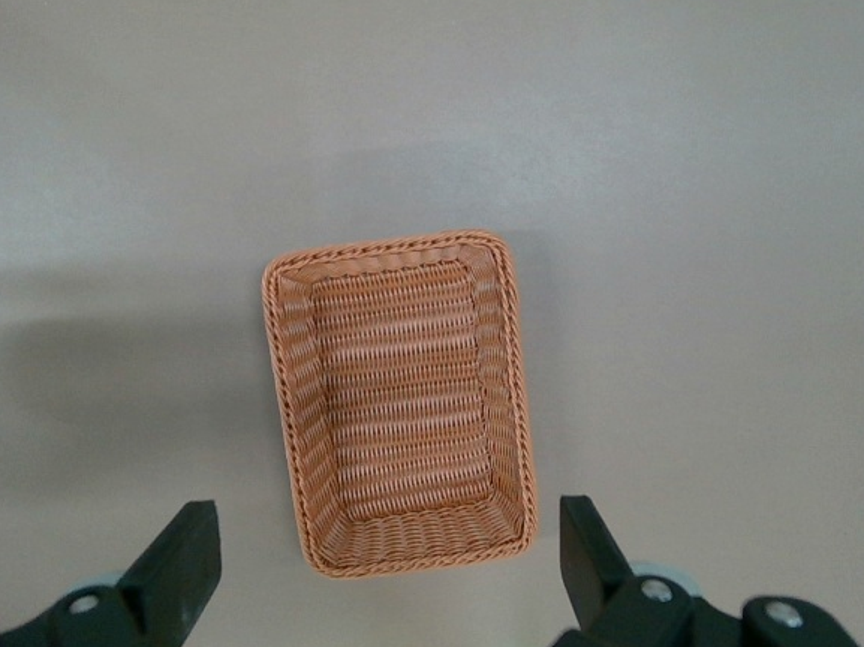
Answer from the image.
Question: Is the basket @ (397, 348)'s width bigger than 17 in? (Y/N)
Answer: N.

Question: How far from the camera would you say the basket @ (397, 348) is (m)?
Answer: It's roughly 0.627 m from the lens.

